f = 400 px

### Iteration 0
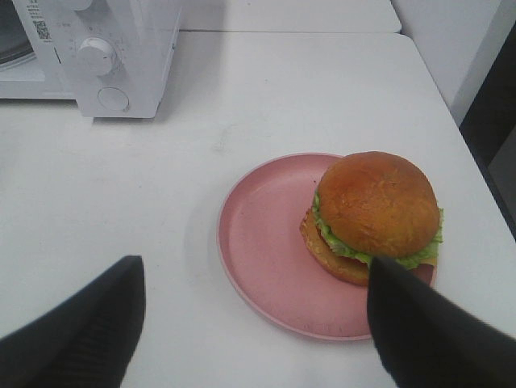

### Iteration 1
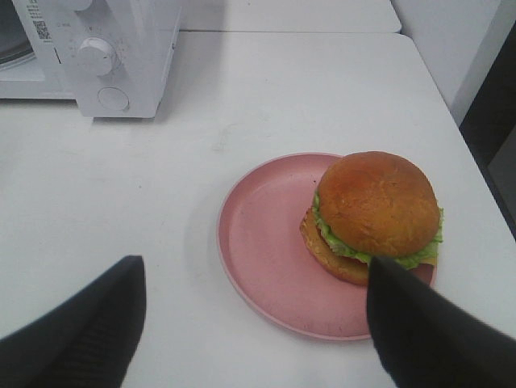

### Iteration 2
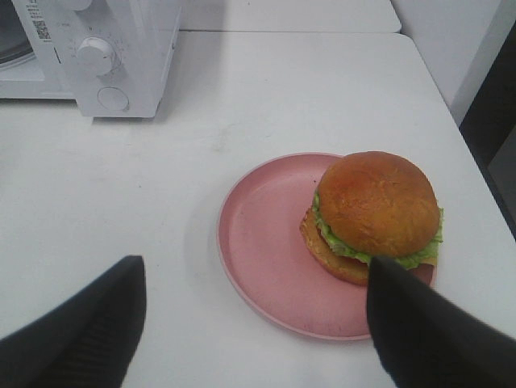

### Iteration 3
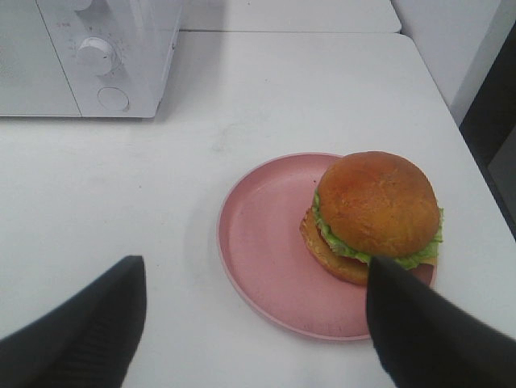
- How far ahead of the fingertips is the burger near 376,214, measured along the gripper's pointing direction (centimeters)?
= 17.9
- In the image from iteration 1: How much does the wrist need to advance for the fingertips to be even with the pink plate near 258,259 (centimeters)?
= 23.6
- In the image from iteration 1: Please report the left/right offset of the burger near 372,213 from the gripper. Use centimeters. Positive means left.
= -9.3
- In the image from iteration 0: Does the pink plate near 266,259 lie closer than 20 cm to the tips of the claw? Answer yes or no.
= no
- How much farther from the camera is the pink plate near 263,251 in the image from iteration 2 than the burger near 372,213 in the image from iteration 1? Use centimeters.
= 8.2
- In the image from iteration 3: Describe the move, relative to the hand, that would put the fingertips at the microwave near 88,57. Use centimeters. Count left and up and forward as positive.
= [17.3, 3.8, 35.4]
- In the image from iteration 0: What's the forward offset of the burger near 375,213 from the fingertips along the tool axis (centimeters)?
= 18.0
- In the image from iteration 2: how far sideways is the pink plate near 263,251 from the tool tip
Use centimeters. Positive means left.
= -1.0
